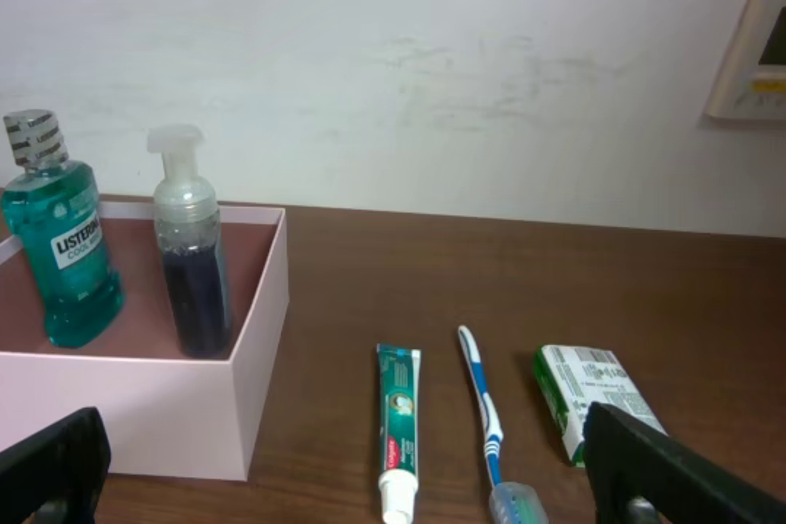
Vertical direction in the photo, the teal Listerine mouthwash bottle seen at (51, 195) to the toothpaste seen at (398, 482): down.
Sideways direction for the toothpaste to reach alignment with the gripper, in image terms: left.
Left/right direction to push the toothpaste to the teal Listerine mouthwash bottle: left.
